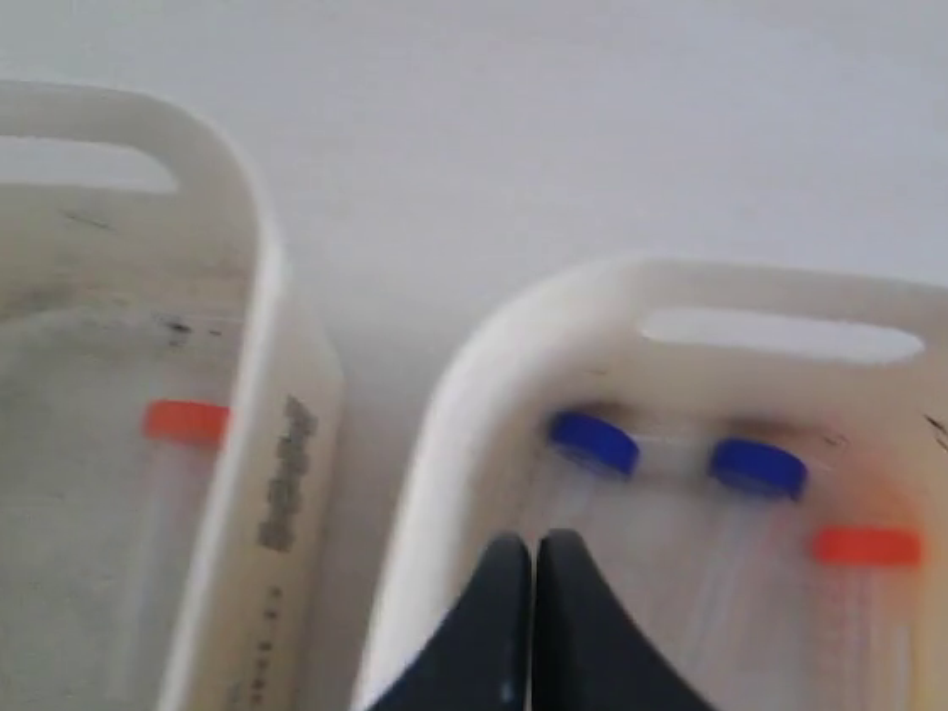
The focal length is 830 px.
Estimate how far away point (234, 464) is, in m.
0.192
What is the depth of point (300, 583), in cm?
27.6
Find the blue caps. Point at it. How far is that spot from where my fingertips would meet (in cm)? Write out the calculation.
Where the fingertips would meet: pixel (534, 593), depth ≈ 12.0 cm
Blue caps: pixel (591, 442), depth ≈ 30.0 cm
Ahead = object depth - fingertip depth = 30.0 - 12.0 = 18.0 cm
Right of the fingertips ≈ 2.0 cm
Down from the fingertips ≈ -0.6 cm
Total distance = √(ahead² + right² + down²) = √(18.0² + 2.0² + (-0.6)²) = 18.1 cm
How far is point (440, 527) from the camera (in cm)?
21.6
